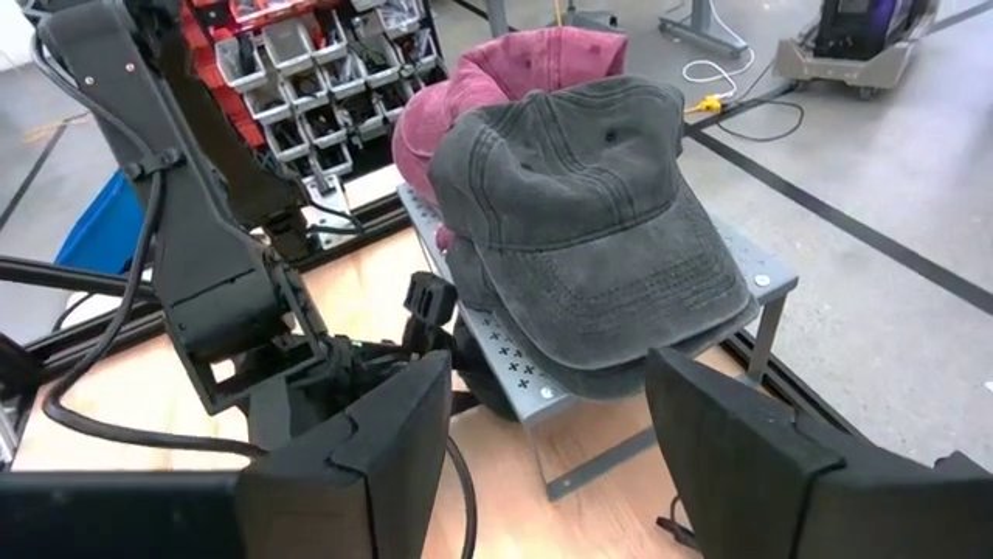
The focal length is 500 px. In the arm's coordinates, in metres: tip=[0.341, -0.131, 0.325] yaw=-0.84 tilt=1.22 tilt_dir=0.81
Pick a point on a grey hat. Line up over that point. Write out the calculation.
Grey hat: at (598, 202)
Where the gripper would land: below the image
Gap right in the image ~ 0.030 m
Gap up in the image ~ 0.180 m
Image right, in the arm's axes = (cos(yaw), sin(yaw)) = (cos(-0.84), sin(-0.84)) = (0.667, -0.745)
Image up, in the arm's axes = (-sin(yaw), cos(yaw)) = (0.745, 0.667)
Move = gap right * image right + gap up * image up = 0.030 * (0.667, -0.745) + 0.180 * (0.745, 0.667) = (0.154, 0.098) m
Goal = tip + move = (0.341, -0.131) + (0.154, 0.098) = (0.495, -0.033) m
Length of the move = sqrt(0.154**2 + 0.098**2) = 0.183 m
Lined up before moving (within 0.02 m)? 0.183 >= 0.02, so no
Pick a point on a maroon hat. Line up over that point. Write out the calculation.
Maroon hat: at (528, 70)
Where the gripper would land: below the image
Gap right in the image ~ 0.000 m
Gap up in the image ~ 0.385 m
Image right, in the arm's axes = (cos(yaw), sin(yaw)) = (cos(-0.84), sin(-0.84)) = (0.667, -0.745)
Image up, in the arm's axes = (-sin(yaw), cos(yaw)) = (0.745, 0.667)
Move = gap right * image right + gap up * image up = 0.000 * (0.667, -0.745) + 0.385 * (0.745, 0.667) = (0.287, 0.257) m
Goal = tip + move = (0.341, -0.131) + (0.287, 0.257) = (0.628, 0.126) m
Length of the move = sqrt(0.287**2 + 0.257**2) = 0.385 m
Lined up before moving (within 0.02 m)? 0.385 >= 0.02, so no
